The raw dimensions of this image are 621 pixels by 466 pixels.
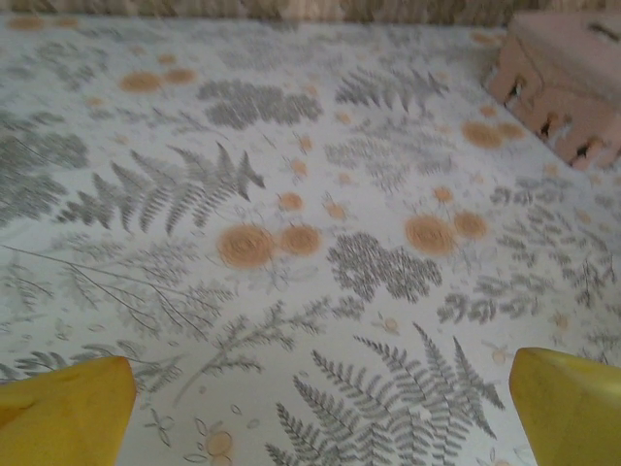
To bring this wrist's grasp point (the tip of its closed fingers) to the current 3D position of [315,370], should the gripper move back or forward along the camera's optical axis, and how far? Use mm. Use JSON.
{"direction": "forward", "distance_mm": 133}

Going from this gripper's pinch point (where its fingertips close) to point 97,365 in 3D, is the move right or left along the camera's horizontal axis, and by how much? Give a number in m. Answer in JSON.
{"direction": "left", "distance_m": 0.051}

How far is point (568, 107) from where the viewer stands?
1.252 ft

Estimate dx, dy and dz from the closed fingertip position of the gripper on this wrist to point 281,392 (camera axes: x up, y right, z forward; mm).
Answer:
(-57, -20, 123)

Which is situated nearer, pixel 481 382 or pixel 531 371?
pixel 531 371

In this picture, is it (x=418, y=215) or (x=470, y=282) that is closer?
(x=470, y=282)

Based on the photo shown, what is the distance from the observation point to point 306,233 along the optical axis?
0.960 feet

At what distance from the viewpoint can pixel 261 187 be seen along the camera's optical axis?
0.317m

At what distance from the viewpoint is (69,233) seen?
0.265 metres

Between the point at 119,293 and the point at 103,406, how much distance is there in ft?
0.578

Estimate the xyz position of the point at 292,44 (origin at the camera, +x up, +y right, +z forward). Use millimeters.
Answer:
(246, -28, 487)

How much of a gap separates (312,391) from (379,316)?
0.069 meters

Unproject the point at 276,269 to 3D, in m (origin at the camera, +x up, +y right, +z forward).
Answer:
(-0.025, -0.027, 0.268)

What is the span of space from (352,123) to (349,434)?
29.2 cm

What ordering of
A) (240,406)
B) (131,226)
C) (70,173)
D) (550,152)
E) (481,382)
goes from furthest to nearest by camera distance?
(550,152)
(70,173)
(131,226)
(481,382)
(240,406)

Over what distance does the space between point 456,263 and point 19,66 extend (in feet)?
1.514

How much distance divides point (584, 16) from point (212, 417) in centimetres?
56.3

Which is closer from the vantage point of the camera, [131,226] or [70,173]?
[131,226]

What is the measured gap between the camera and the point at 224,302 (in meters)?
0.247

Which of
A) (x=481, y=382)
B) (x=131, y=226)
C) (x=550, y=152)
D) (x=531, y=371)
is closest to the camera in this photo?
(x=531, y=371)

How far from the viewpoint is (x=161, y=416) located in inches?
7.89

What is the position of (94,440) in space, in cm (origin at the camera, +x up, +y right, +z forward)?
(-4.5, -4.7, 8.1)

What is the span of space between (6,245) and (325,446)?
24.4cm

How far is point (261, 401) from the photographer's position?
0.212 meters

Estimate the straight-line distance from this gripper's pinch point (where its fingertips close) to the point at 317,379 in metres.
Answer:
0.140

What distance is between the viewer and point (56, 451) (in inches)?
2.73

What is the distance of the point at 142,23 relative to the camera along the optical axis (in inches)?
18.57
